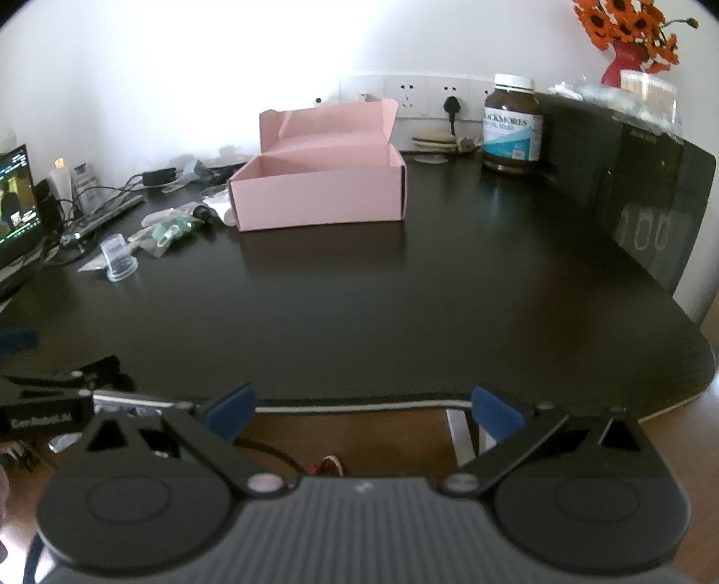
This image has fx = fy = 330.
1. Of the spot at (340, 300) and the spot at (440, 362), which one is farther from the camera?
the spot at (340, 300)
2. Need the closer of the spot at (462, 90) and the spot at (590, 311) to the camera.
the spot at (590, 311)
3. Depth reading at the spot at (133, 317) in inches? No need to be exact.
approximately 9 inches
